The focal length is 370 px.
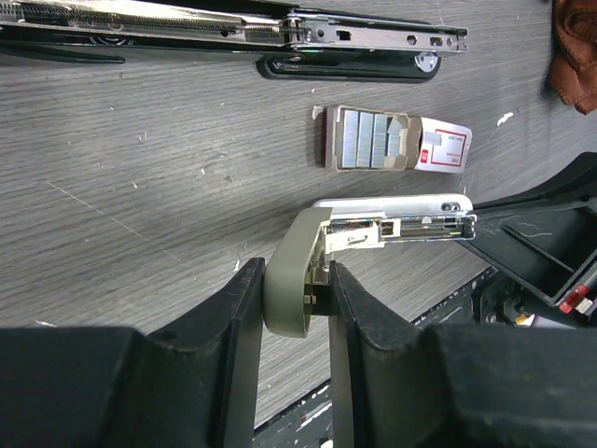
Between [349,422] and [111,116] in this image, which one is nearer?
[349,422]

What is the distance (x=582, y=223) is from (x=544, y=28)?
0.265 meters

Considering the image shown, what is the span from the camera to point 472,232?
22.2 cm

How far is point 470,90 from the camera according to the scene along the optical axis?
31.9 centimetres

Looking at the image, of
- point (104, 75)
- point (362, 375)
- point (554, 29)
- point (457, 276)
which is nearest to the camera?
point (362, 375)

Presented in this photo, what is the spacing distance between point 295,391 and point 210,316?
19.7cm

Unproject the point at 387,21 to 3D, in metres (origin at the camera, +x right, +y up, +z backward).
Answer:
(0.052, 0.120, -0.214)

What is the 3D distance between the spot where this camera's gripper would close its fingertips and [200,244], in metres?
0.072

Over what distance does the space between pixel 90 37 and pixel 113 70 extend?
0.027 meters

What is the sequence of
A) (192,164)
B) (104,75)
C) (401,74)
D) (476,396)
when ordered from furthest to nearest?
(401,74), (192,164), (104,75), (476,396)

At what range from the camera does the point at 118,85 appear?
164mm

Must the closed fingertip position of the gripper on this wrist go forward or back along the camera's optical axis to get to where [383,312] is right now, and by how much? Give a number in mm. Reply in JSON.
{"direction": "back", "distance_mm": 59}

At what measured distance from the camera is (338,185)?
0.249 m

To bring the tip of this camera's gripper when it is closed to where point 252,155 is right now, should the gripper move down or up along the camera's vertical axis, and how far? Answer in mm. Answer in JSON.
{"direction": "up", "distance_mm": 57}

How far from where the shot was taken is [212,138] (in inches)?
7.60

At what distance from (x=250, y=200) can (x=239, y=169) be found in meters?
0.019

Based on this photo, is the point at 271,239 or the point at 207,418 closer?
the point at 207,418

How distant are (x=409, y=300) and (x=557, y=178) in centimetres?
14.4

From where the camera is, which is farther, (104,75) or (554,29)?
(554,29)

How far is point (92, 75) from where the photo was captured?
0.157m

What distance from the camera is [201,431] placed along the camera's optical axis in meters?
0.061

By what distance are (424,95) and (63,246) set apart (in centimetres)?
26.2

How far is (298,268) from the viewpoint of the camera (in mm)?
130

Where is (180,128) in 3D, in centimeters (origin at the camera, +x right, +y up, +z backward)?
(-5.9, 4.9, -18.3)

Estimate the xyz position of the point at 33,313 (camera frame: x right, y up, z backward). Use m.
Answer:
(-0.117, -0.038, -0.159)

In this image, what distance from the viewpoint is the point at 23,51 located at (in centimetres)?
12.8

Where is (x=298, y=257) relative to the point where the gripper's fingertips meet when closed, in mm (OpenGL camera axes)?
(2, 5, 10)
